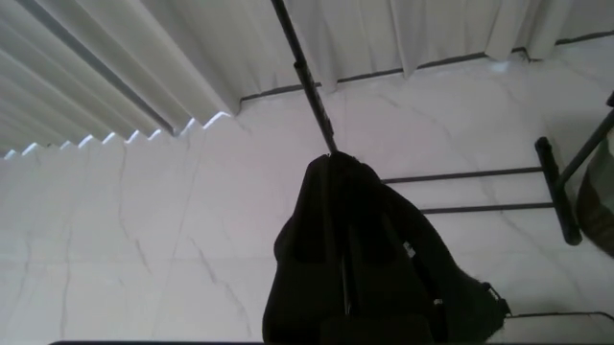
between the surface at (194, 122) and the surface at (78, 63) which is further from camera
The surface at (194, 122).
Need the closer of the surface at (49, 162) and the surface at (34, 327) to the camera.
The surface at (34, 327).
Give me the depth of the surface at (578, 145). Round it.
1.2 metres.
Checking: how far is the surface at (250, 138) from my camera right now? Round it.
1.6 metres.
Depth reading at the surface at (114, 126)? Round it.
1.8 metres.
